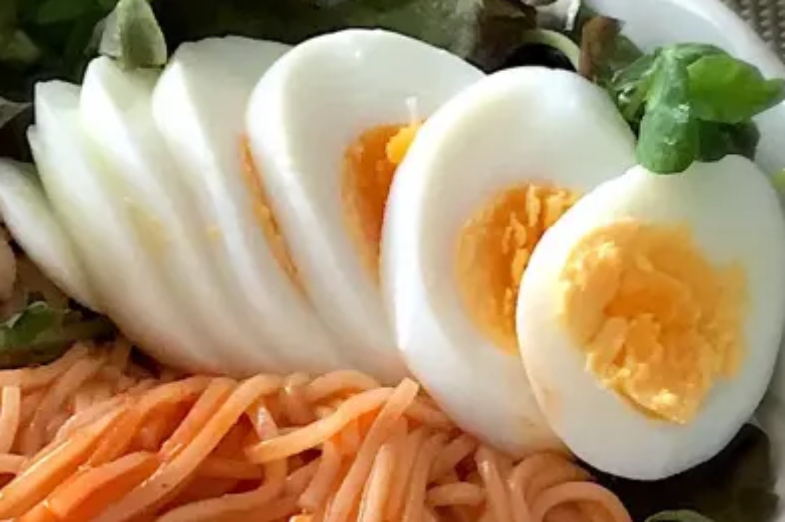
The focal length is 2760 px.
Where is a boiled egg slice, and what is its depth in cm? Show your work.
Location: (488, 235)
Endpoints: (448, 412), (533, 67)
Apparent span = sqrt((533 - 448)**2 + (412 - 67)**2) = 355 px
Real span ~ 4.8 cm
Distance = focal length * real span / apparent span = 2760 * 4.8 / 355 = 37.3 cm
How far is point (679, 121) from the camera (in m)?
0.365
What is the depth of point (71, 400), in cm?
37.3
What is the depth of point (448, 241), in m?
0.368
